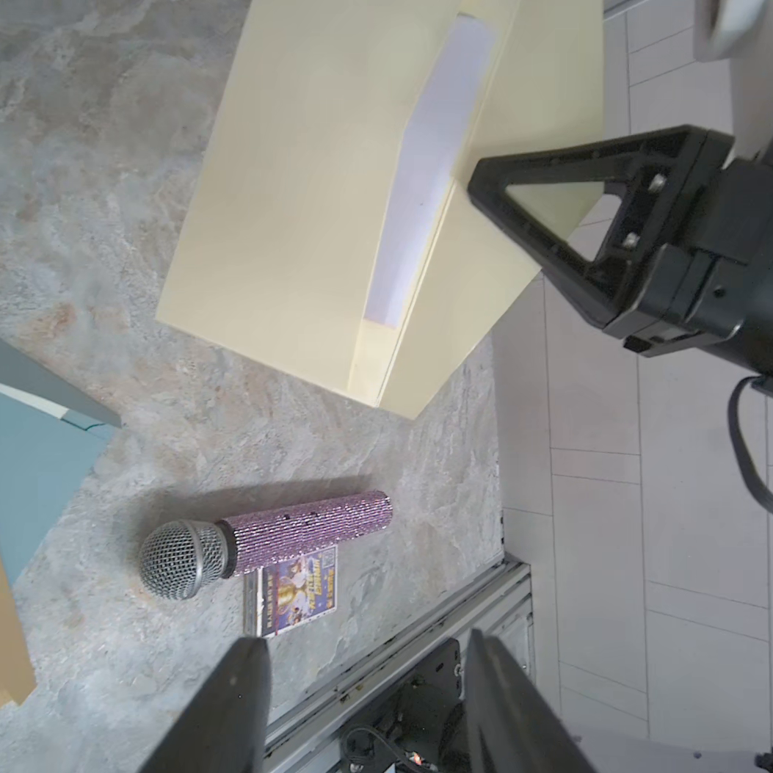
Does the width of the white letter paper exceed 50 millimeters? Answer in JSON.
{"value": false}
Find the distance between the white letter paper and the camera. (Unit: millimeters) Answer in JSON.
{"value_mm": 220}
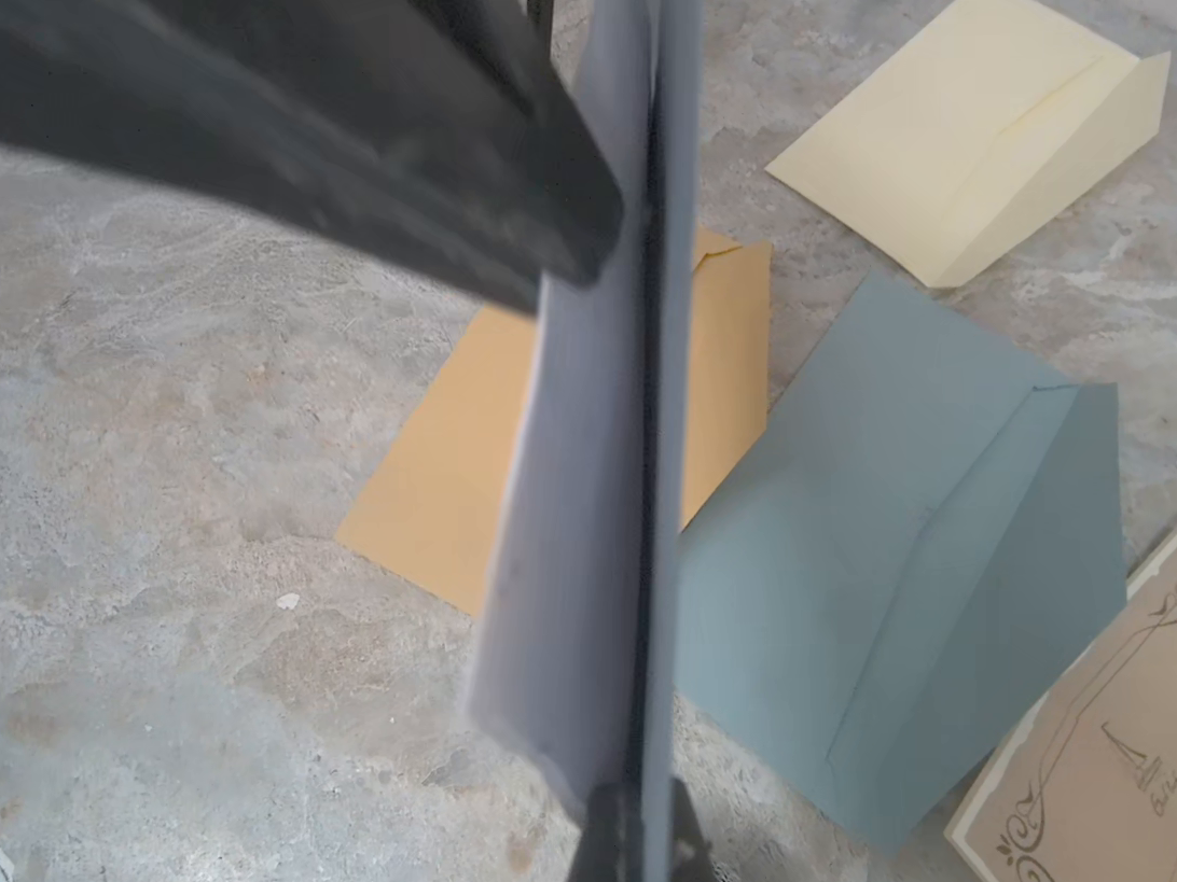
Find the distance between the teal envelope and the camera. (Unit: millimeters) Answer in JSON.
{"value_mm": 313}
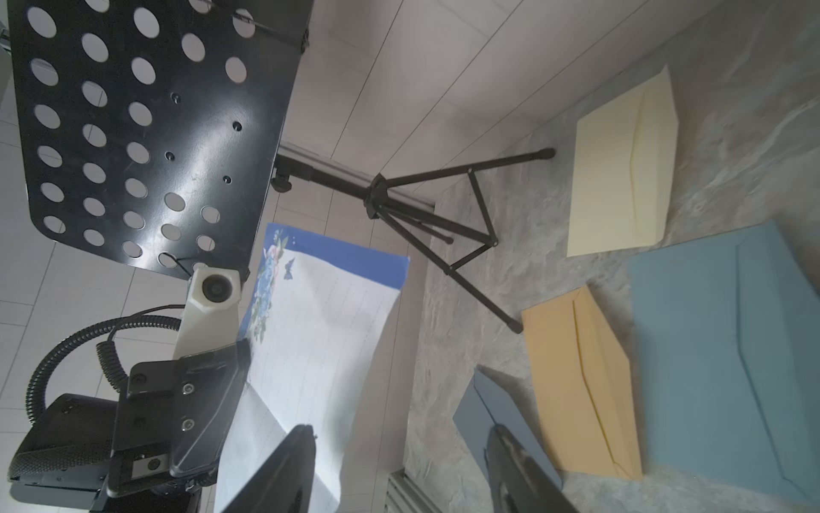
Find the distance between the cream envelope and the camera. (Unit: millimeters) Answer in JSON.
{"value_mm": 402}
